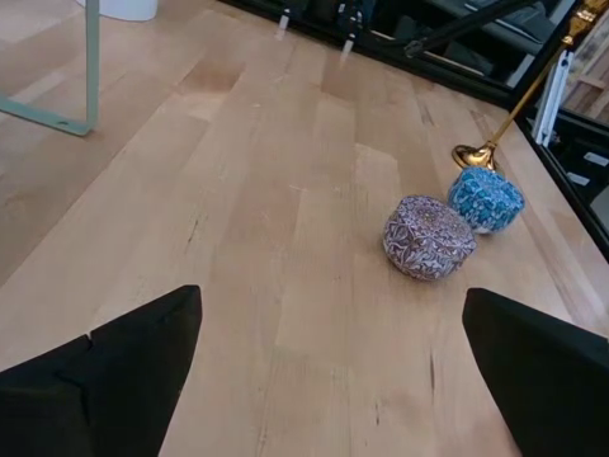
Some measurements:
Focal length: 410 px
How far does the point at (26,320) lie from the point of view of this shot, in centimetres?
It's 19.2 centimetres away.
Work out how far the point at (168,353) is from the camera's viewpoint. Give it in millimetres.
86 millimetres from the camera.
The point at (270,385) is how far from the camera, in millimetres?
Estimated at 212 millimetres.
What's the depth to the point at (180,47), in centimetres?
It's about 47.8 centimetres away.
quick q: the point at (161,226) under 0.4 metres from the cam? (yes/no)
yes
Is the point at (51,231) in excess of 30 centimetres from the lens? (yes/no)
no
